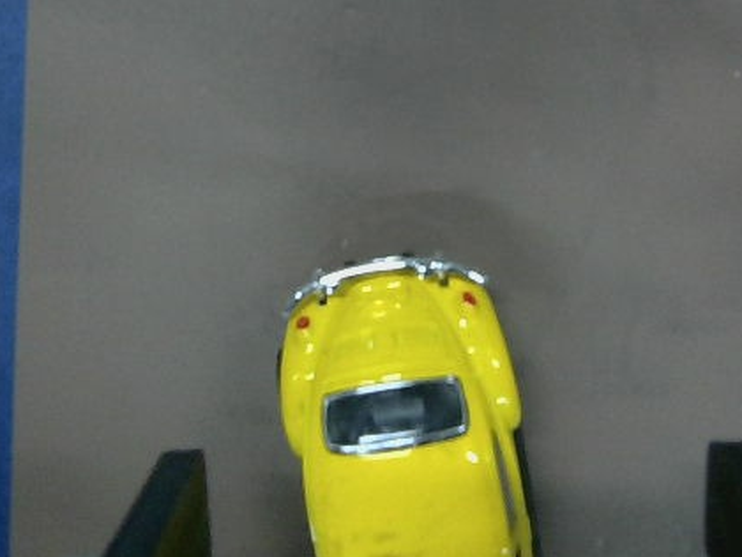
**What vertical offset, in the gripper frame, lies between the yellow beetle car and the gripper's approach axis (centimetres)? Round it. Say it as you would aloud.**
Up: two centimetres.

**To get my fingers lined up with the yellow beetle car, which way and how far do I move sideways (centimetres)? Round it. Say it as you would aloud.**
Left: one centimetre.

